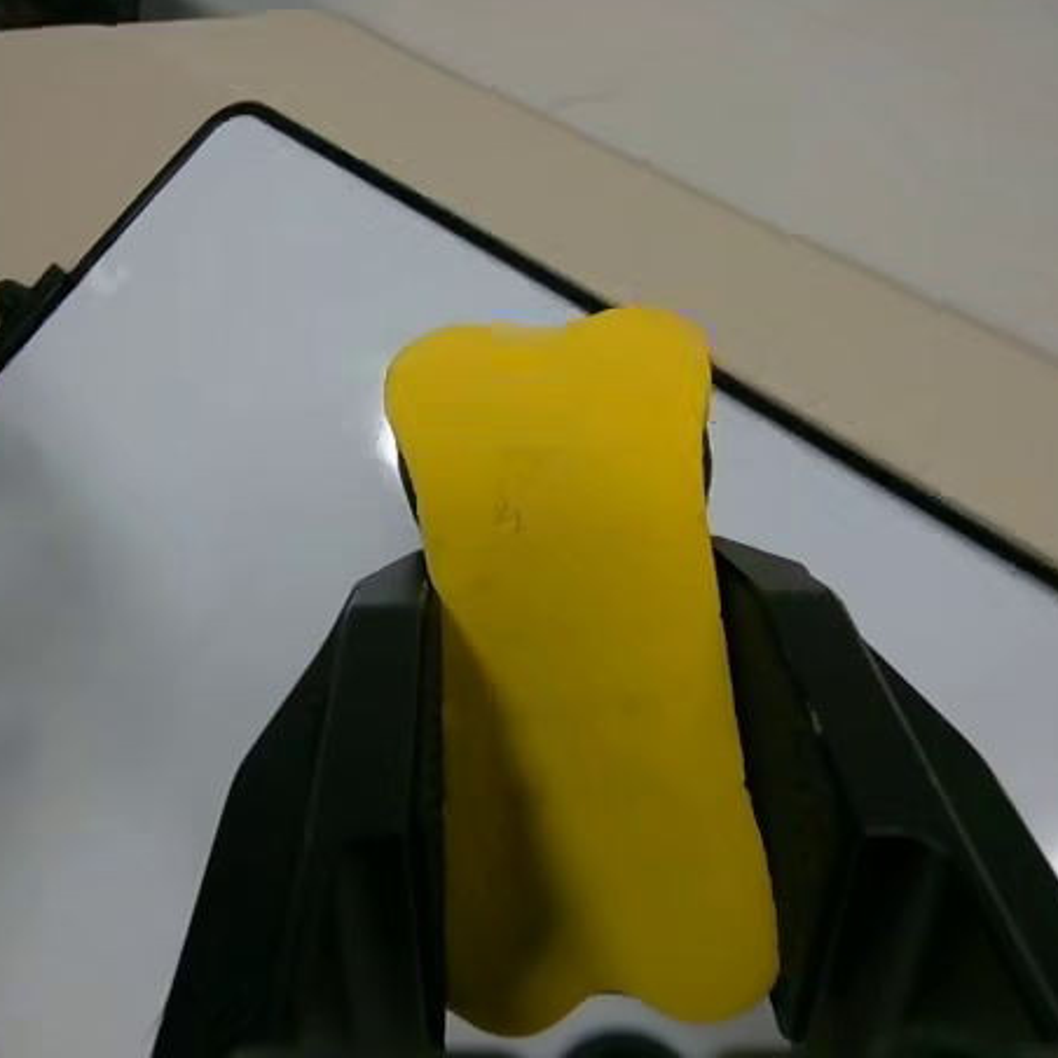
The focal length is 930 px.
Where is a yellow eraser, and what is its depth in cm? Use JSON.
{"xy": [602, 846], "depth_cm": 7.9}
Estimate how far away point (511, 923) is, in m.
0.08
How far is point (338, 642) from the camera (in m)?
0.08
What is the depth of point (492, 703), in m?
0.08
